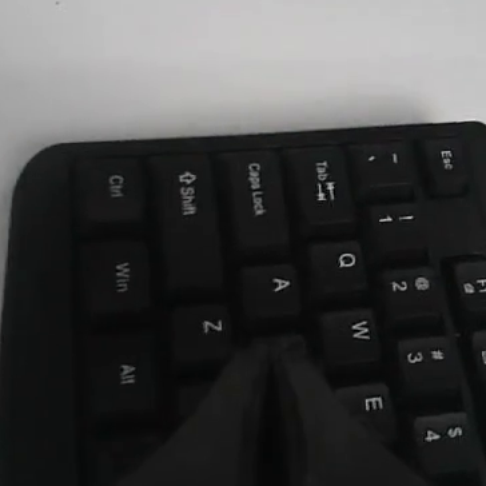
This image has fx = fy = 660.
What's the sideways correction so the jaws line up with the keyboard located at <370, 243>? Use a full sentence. For the fingers to line up with the keyboard located at <370, 243>, the hand should shift 2.9 cm to the right.
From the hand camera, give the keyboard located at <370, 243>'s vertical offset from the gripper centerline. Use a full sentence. For the arm to point straight at the keyboard located at <370, 243>, its up/down shift in the gripper's own frame is 1.2 cm up.
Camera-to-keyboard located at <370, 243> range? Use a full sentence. In this image, the depth of the keyboard located at <370, 243> is roughly 17.7 cm.
